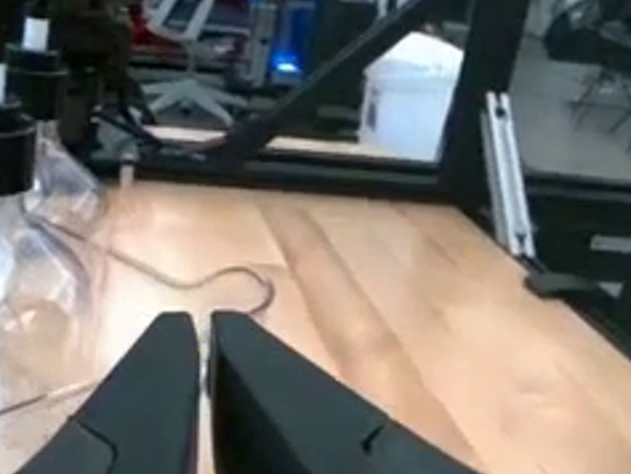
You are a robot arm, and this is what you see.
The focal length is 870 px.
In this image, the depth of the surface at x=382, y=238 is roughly 725 mm.
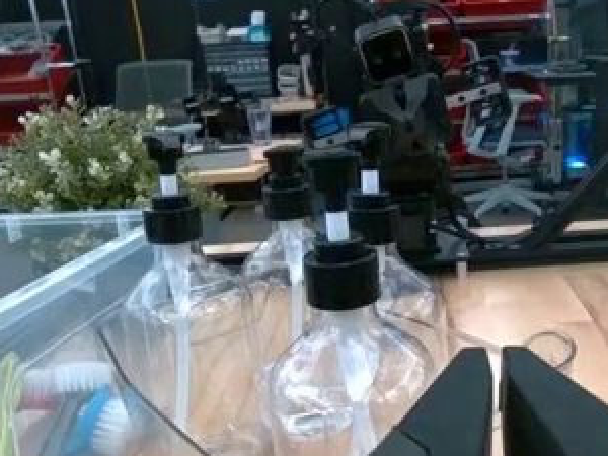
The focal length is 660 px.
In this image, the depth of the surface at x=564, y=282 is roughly 672 mm.
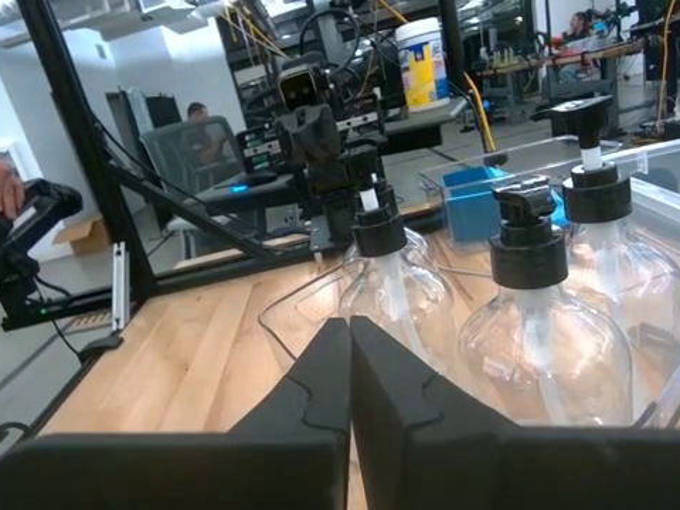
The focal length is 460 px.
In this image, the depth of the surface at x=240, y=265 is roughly 771 mm.
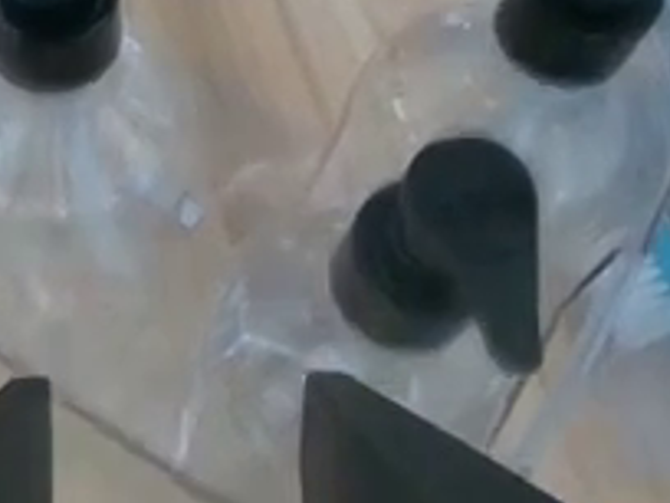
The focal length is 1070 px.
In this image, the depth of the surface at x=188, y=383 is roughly 367 mm.
